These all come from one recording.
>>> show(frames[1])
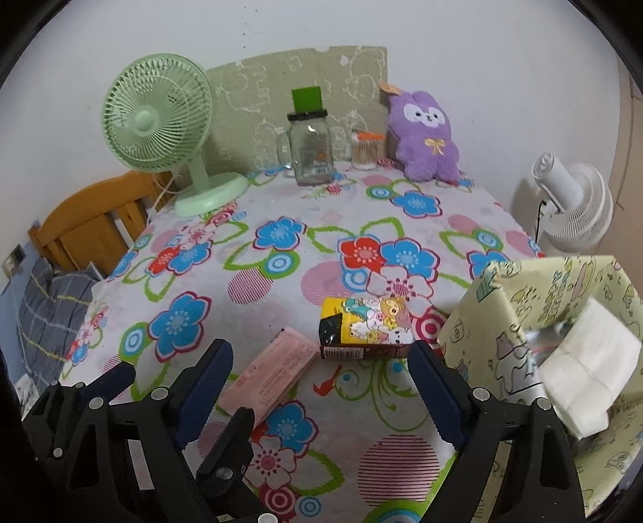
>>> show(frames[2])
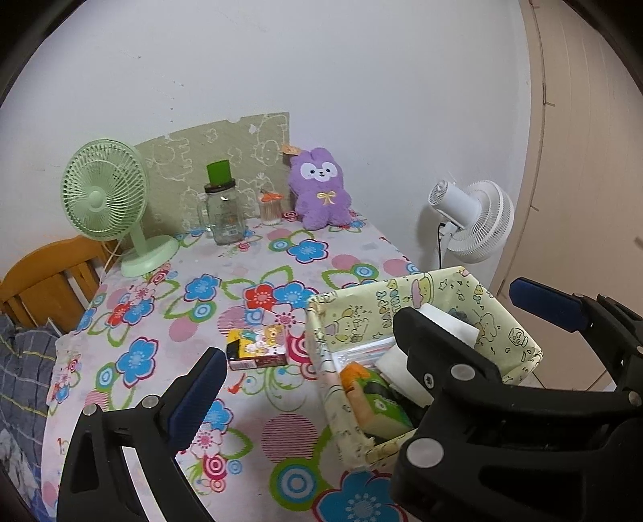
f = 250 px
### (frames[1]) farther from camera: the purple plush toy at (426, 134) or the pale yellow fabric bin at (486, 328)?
purple plush toy

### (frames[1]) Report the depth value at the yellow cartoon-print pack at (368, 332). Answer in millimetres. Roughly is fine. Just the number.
182

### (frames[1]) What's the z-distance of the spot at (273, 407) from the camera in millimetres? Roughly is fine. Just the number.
167

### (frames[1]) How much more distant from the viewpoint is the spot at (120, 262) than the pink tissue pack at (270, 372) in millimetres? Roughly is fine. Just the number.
165

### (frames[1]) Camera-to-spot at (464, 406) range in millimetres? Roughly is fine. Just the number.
63

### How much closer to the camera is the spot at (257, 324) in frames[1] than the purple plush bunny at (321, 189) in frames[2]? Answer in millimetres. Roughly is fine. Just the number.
314

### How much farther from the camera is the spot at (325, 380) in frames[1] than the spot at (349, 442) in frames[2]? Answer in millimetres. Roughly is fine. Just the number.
53

